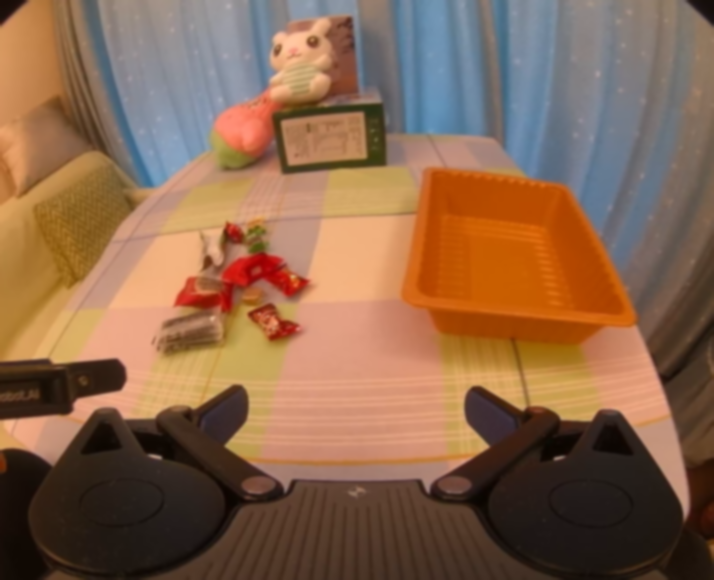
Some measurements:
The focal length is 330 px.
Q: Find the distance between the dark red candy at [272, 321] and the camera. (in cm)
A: 32.3 centimetres
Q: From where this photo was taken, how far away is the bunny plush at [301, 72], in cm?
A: 49.4 centimetres
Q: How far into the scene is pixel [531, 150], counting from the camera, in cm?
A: 76.4 centimetres
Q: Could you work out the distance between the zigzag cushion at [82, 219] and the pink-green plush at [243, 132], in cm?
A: 87.6 centimetres
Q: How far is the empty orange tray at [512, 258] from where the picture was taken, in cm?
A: 38.3 centimetres
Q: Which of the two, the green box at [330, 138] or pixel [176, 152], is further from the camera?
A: pixel [176, 152]
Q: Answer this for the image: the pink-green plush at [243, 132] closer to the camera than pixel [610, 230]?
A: yes
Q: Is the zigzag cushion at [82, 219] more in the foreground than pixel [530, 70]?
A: no
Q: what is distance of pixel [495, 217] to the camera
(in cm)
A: 43.6 centimetres
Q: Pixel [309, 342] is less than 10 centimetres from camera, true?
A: no
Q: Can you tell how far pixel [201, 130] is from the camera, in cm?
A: 101.4 centimetres
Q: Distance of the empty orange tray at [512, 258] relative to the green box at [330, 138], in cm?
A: 38.9 centimetres
